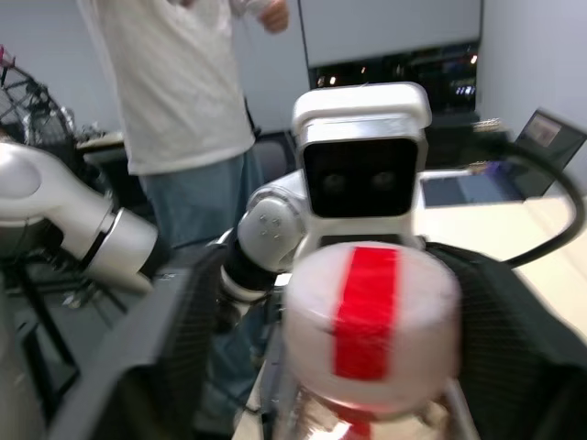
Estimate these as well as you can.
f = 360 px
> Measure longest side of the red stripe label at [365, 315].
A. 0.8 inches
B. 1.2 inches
B.
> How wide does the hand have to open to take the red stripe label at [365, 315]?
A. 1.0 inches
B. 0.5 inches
B.
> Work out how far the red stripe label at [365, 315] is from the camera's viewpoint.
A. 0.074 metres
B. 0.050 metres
A.
